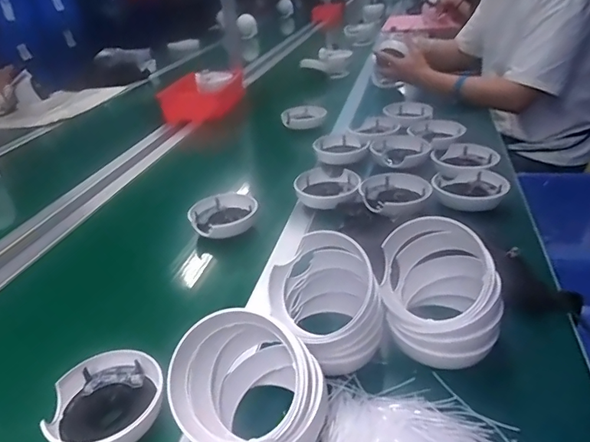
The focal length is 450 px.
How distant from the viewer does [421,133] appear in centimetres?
106.1

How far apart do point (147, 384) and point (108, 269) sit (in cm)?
77.2

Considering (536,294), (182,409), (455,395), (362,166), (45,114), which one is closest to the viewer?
(182,409)

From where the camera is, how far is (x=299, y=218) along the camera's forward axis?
81.4 centimetres

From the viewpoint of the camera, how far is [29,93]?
62.63 inches

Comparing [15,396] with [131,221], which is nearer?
[15,396]

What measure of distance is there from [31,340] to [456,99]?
4.078 ft

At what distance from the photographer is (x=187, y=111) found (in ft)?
4.36

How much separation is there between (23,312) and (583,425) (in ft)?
3.60

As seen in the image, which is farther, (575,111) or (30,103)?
(30,103)

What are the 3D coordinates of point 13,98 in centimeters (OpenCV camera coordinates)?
(-102.2, -44.5, 159.3)

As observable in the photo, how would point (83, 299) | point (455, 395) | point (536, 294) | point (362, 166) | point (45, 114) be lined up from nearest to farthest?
1. point (455, 395)
2. point (536, 294)
3. point (362, 166)
4. point (83, 299)
5. point (45, 114)

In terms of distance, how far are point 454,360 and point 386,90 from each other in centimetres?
116.2

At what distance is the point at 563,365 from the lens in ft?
1.62

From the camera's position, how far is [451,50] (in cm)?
160.1

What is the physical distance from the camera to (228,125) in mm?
1359

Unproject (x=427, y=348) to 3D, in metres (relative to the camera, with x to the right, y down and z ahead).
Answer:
(0.139, 0.134, 0.488)

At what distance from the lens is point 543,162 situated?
126.7 centimetres

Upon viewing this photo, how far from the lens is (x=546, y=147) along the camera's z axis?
1.26m

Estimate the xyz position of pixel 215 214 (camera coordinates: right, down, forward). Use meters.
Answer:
(-0.140, -0.012, 0.794)

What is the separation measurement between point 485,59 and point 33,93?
5.046 ft

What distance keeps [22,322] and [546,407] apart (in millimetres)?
1067

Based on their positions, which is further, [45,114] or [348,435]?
[45,114]
